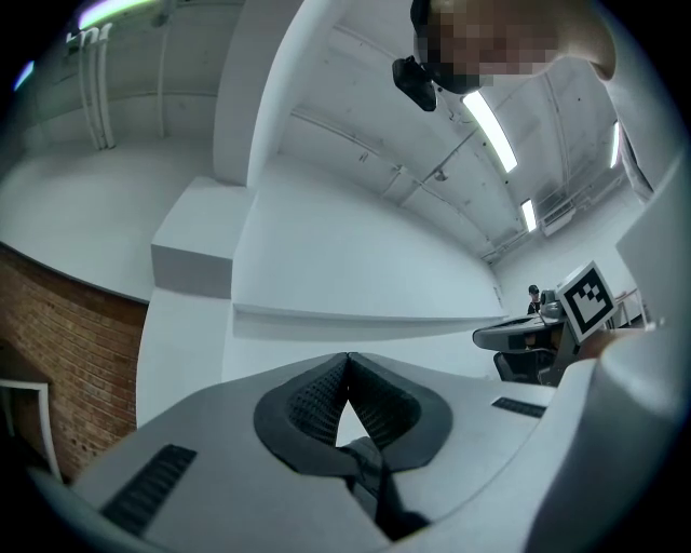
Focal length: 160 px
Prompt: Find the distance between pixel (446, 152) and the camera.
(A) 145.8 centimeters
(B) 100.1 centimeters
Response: A

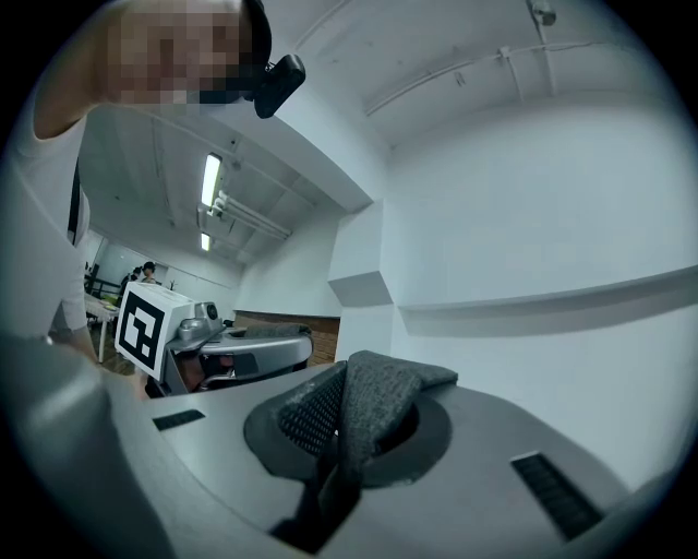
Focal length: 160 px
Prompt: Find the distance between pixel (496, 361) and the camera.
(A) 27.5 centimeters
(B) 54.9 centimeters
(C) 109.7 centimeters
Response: B

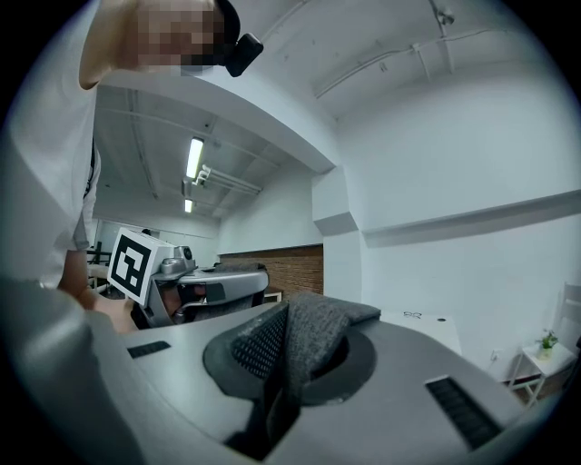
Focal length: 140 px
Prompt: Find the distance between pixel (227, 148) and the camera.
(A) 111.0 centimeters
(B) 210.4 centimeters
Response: B

